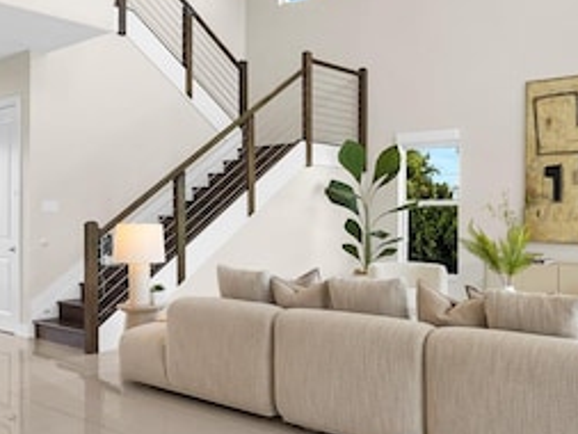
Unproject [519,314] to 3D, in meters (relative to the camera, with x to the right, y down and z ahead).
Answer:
(1.08, 0.45, 3.18)

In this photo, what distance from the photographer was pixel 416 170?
8.62 m

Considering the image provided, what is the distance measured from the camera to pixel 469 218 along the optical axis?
7.91 meters

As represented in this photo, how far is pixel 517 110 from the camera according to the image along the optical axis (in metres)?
7.49

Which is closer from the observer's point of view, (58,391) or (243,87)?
(58,391)

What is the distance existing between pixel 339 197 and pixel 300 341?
4.32 metres

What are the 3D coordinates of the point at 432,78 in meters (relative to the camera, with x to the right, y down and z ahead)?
(1.74, -1.66, 8.24)

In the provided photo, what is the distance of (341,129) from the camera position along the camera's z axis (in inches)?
356

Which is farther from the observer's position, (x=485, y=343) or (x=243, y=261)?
(x=243, y=261)

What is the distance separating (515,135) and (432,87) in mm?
1238

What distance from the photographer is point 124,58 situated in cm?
787

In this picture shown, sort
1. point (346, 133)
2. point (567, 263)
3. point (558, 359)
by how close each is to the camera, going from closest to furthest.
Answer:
point (558, 359)
point (567, 263)
point (346, 133)

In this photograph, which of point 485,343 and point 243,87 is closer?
point 485,343

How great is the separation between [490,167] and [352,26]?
2.79 m

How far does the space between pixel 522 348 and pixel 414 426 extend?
718 millimetres

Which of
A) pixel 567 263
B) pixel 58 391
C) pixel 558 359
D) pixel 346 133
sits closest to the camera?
pixel 558 359

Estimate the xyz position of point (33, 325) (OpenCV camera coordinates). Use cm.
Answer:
(-255, 109, 728)

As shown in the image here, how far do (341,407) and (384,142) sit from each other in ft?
17.9

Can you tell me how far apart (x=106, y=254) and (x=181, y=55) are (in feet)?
9.94

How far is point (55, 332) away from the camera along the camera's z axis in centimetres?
691

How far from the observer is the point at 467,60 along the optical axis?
7912mm

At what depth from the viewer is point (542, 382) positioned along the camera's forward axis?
2.92 m

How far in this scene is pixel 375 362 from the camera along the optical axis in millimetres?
3551
